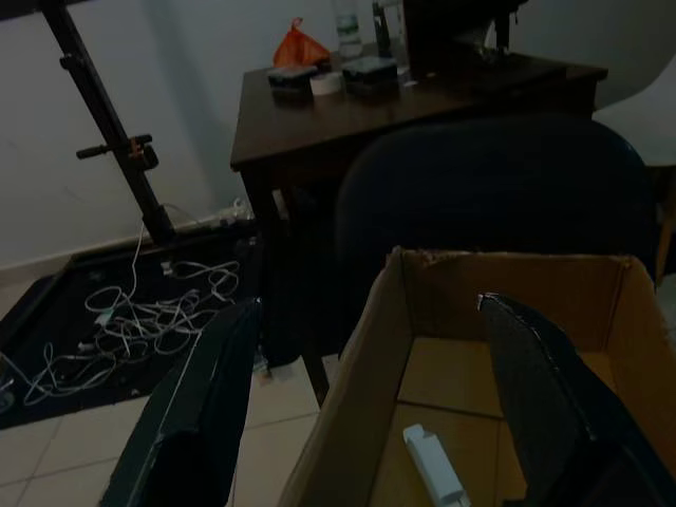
- depth of point (203, 421): 2.7 inches
- 3D dist point (167, 341) to point (43, 446): 15.6 inches
- true distance point (288, 405) to point (98, 368): 25.5 inches
- point (288, 405)/point (167, 341) farther from lens: point (167, 341)
- measured depth of point (429, 394): 23.3 inches
- point (98, 368) or point (43, 446) in front: point (43, 446)
- point (225, 354) depth: 3.2 inches
- point (429, 394) ↔ point (225, 354) distance: 22.2 inches
